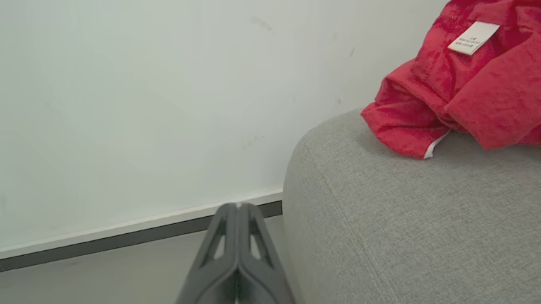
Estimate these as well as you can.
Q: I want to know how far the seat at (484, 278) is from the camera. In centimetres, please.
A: about 22.0 centimetres
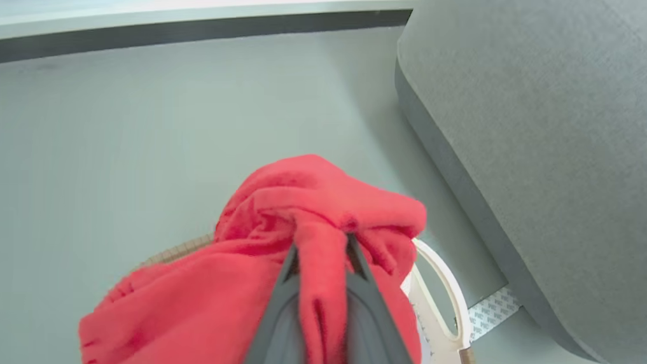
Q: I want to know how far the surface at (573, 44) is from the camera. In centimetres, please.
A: about 31.1 centimetres
